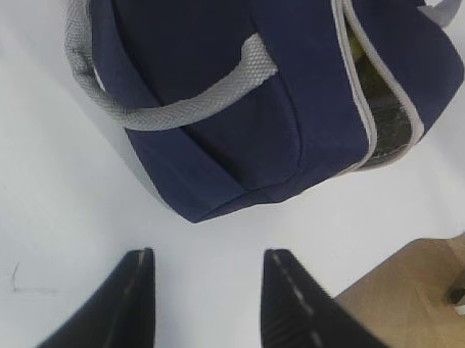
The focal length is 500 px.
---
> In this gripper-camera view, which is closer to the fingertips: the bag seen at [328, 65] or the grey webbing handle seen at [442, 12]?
the bag
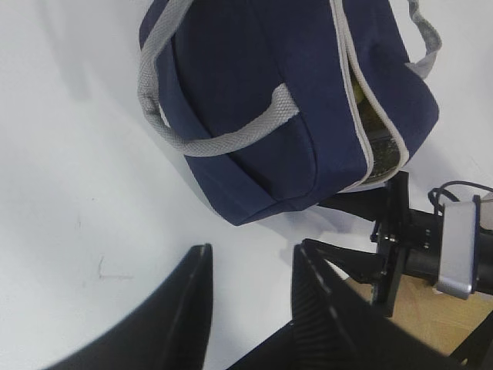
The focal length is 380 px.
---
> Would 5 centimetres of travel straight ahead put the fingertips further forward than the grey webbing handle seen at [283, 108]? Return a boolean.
false
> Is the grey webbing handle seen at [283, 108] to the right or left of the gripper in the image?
right
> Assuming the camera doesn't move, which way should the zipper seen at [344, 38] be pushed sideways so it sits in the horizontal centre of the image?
left
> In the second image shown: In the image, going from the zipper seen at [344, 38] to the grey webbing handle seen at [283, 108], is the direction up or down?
down
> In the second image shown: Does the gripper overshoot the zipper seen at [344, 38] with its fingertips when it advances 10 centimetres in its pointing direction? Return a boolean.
false
